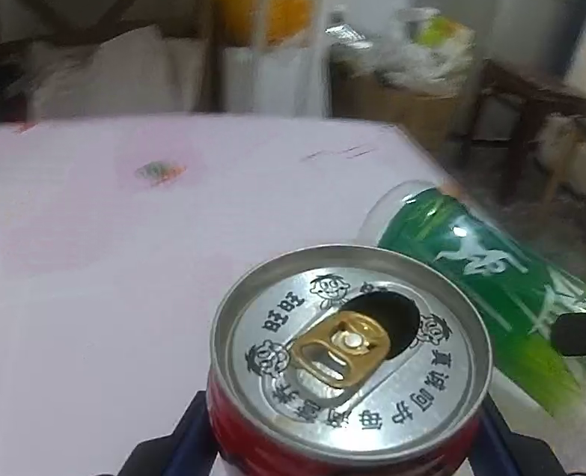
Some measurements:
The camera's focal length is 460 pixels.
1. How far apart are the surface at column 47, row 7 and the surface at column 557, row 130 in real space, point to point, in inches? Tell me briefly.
70.4 inches or so.
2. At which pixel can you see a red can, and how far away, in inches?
column 341, row 407, 3.3 inches
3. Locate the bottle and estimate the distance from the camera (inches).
column 498, row 295, 7.9 inches
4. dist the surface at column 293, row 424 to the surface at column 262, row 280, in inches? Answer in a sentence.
The distance is about 1.5 inches.
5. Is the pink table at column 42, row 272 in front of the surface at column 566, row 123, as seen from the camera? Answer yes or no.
yes
